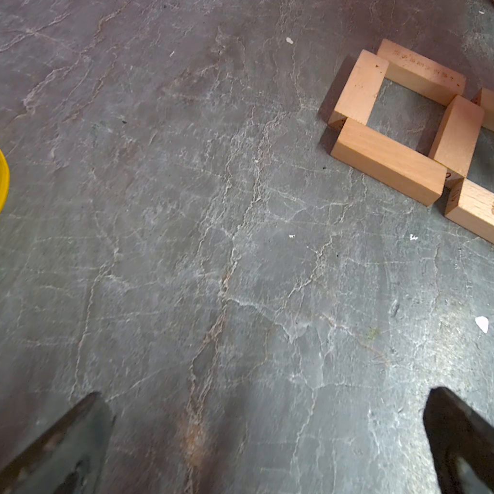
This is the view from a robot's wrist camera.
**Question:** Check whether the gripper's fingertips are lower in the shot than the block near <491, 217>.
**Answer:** Yes.

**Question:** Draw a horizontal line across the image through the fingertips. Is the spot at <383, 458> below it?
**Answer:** Yes.

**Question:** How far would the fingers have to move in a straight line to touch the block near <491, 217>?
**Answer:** 19.4cm.

